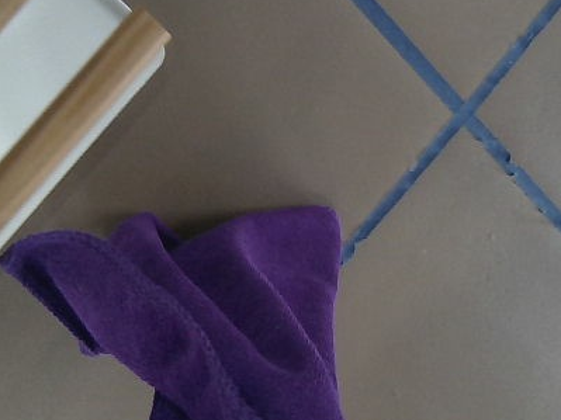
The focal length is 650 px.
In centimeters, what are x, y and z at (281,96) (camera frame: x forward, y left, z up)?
(33.0, -0.1, 5.8)

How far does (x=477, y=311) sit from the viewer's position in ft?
1.290

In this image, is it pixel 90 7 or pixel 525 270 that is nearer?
pixel 90 7

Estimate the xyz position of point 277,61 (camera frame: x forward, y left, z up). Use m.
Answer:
(0.326, 0.001, 0.075)

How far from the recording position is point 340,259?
35.7 centimetres

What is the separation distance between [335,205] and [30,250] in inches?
6.64

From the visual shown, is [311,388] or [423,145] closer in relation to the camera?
[311,388]

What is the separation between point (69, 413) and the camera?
330 mm

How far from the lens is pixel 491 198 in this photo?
1.250 ft

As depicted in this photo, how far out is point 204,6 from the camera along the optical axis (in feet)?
1.018

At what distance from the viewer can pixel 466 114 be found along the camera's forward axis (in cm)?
36.5

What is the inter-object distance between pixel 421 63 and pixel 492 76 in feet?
0.153

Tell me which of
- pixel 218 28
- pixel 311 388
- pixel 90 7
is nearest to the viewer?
pixel 311 388

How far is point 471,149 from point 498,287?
8.8 cm

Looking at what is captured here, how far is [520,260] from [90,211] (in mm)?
252

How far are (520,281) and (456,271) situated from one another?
0.048 metres

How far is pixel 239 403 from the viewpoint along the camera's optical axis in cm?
19.4

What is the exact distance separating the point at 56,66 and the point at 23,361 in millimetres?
141

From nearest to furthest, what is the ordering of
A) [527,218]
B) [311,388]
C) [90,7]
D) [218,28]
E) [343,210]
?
[311,388], [90,7], [218,28], [343,210], [527,218]

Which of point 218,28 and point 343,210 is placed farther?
point 343,210

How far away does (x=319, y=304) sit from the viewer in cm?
31.0

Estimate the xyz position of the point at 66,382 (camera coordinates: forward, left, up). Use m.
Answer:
(0.326, 0.105, -0.085)

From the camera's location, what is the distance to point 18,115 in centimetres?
29.3
